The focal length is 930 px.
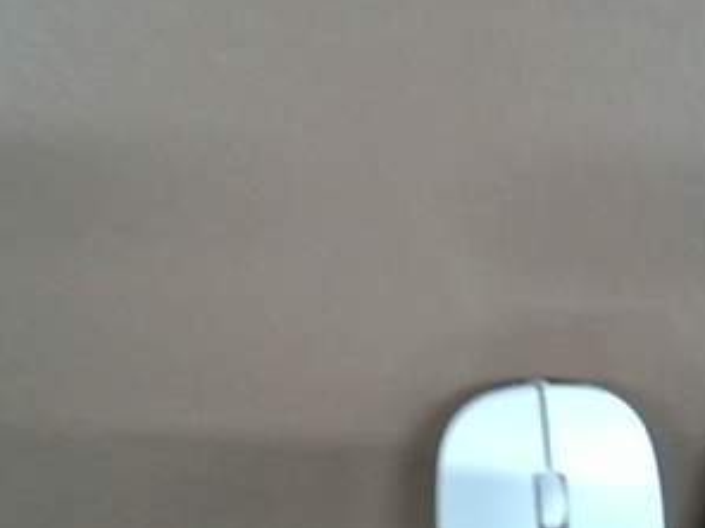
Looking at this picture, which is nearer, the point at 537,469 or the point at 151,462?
the point at 537,469

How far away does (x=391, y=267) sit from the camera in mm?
236

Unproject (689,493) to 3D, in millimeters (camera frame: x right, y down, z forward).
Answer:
(91, 62, 242)

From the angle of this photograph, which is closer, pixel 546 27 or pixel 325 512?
pixel 546 27

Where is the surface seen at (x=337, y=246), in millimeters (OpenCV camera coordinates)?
(-4, -4, 236)

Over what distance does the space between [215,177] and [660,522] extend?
0.14 meters

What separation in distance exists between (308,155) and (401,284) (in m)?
0.04

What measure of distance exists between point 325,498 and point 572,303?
84 millimetres

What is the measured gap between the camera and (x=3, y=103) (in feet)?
0.77

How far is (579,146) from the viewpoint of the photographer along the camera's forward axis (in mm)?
227

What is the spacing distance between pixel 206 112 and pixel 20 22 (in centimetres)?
4.9

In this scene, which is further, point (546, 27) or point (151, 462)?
point (151, 462)

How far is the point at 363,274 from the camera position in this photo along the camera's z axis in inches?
9.32

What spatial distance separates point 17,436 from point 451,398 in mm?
116

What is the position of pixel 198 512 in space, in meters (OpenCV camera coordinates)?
(-0.041, 0.068, 0.251)

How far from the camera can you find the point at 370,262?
236 millimetres

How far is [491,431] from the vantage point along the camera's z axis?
0.745 ft

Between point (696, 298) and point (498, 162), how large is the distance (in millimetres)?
62

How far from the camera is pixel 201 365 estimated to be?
0.24 m

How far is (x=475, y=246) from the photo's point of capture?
0.23 m

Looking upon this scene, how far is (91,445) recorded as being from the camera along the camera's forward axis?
0.819 feet
